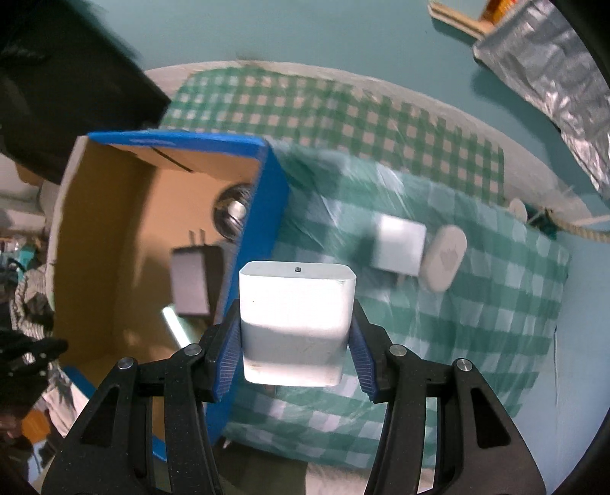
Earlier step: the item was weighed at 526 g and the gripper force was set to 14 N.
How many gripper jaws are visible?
Two.
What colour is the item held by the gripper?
White.
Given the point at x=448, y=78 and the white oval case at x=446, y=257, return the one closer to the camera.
In this photo, of the point at x=448, y=78 and the white oval case at x=446, y=257, the one closer to the camera is the white oval case at x=446, y=257.
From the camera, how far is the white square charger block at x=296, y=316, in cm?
From the viewpoint of this photo, the white square charger block at x=296, y=316 is 9.5 cm away.
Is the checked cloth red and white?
No, it's green and white.
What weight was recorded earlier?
The recorded weight was 526 g.
